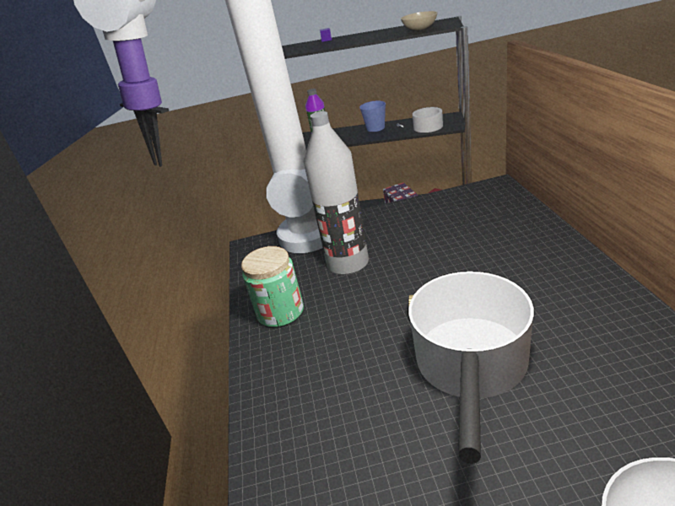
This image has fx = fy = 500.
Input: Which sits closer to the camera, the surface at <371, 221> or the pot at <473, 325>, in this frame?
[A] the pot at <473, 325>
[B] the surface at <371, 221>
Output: [A]
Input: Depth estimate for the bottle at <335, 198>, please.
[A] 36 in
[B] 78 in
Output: [A]
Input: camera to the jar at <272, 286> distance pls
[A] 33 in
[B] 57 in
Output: [A]
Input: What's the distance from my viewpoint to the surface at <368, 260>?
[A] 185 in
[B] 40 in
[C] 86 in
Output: [B]
